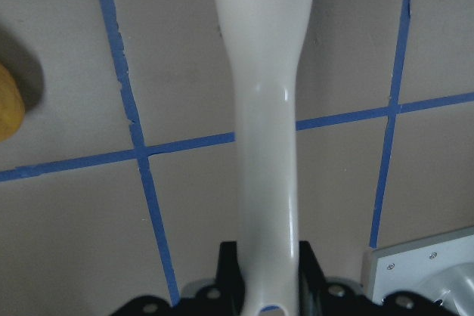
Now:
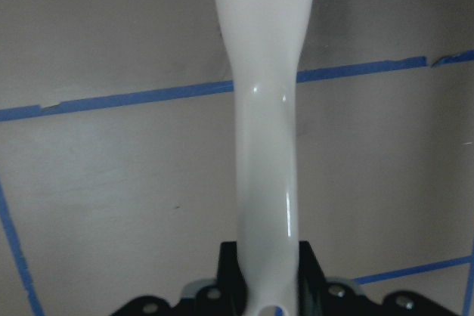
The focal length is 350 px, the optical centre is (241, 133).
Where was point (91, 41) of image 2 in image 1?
out of view
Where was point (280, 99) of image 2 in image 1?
moved
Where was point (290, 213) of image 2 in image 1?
moved
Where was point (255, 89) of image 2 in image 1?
moved
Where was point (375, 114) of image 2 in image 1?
out of view
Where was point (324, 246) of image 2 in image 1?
[450, 49]
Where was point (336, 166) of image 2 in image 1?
out of view
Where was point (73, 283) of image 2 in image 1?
[174, 77]
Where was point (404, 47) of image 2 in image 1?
out of view
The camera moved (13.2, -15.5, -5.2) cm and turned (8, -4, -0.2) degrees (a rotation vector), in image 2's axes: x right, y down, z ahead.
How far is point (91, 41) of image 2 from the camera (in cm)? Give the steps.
In image 1: out of view, so can't triangulate
Depth ≈ 27.7 cm
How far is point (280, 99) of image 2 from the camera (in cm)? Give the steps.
In image 1: it moved, so can't triangulate
Depth ≈ 13.3 cm
